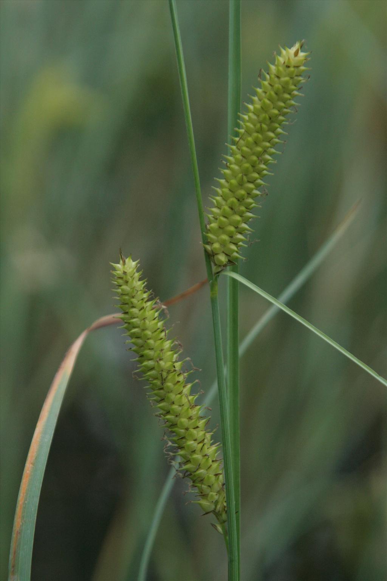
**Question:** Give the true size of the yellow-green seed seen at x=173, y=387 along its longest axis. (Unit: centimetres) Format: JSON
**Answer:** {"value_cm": 5.0}

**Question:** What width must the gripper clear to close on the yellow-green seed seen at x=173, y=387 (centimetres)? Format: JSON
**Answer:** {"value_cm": 0.8}

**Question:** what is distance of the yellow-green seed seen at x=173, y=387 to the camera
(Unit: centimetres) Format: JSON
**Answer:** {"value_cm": 15.0}

